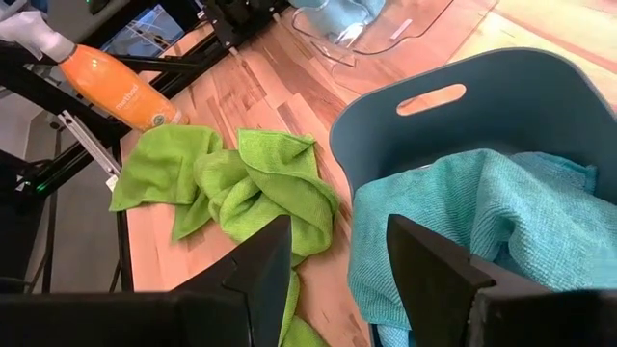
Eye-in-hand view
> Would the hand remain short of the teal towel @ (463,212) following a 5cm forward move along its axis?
Yes.
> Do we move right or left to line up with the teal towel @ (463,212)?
Right, that's it.
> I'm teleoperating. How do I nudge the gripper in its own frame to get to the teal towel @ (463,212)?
It's 9.0cm right, 4.4cm down and 9.4cm forward in the gripper's frame.
